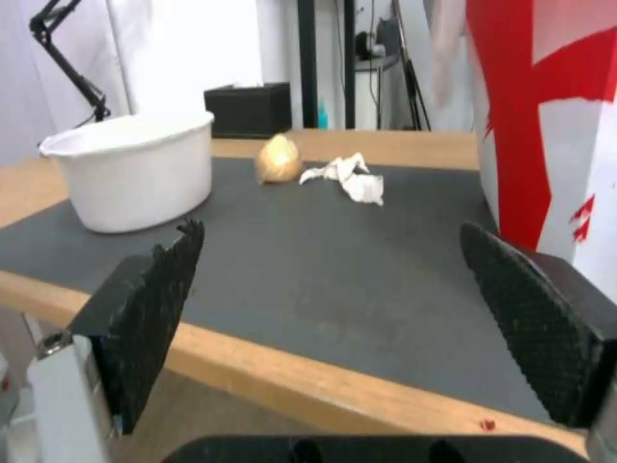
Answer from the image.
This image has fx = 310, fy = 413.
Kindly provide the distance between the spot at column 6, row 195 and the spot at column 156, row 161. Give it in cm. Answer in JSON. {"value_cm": 45.8}
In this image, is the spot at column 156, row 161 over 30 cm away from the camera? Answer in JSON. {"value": true}
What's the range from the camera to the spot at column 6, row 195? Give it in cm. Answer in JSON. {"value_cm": 61.0}
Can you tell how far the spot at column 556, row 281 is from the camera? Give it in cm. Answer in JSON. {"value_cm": 8.4}
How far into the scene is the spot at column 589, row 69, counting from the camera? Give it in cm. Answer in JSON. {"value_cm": 18.4}
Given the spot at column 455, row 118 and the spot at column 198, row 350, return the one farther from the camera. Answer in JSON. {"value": "spot at column 455, row 118"}
